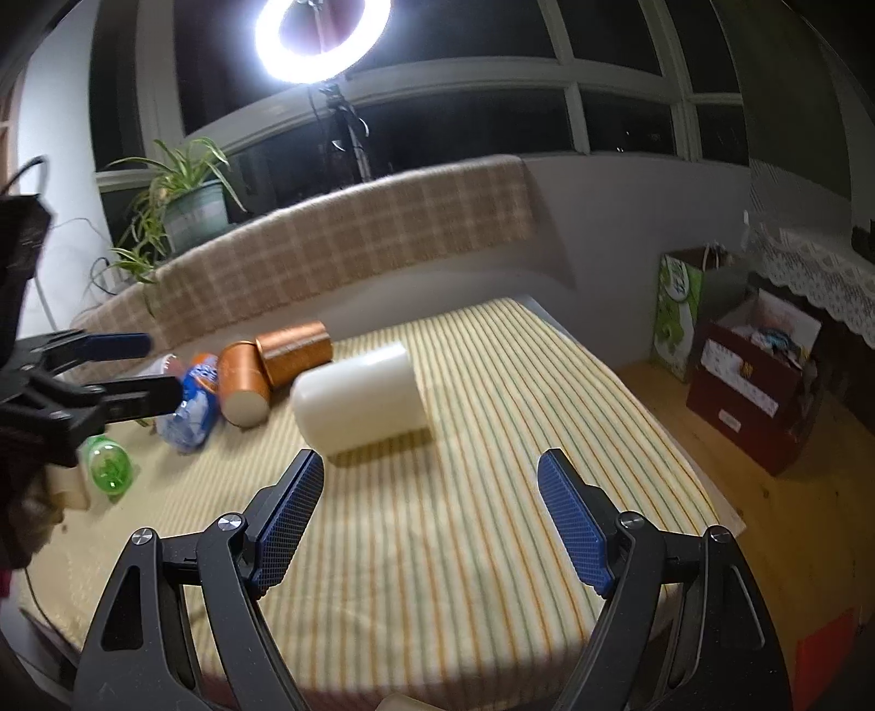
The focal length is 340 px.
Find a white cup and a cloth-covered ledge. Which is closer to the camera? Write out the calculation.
White cup: at (360, 401), depth ≈ 24.0 cm
Cloth-covered ledge: at (320, 245), depth ≈ 42.9 cm
Depths: 24.0 < 42.9
Closer: white cup
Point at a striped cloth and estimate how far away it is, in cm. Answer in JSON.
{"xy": [432, 583], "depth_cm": 16.4}
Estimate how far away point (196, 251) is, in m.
0.395
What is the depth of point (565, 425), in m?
0.247
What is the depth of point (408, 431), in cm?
28.0
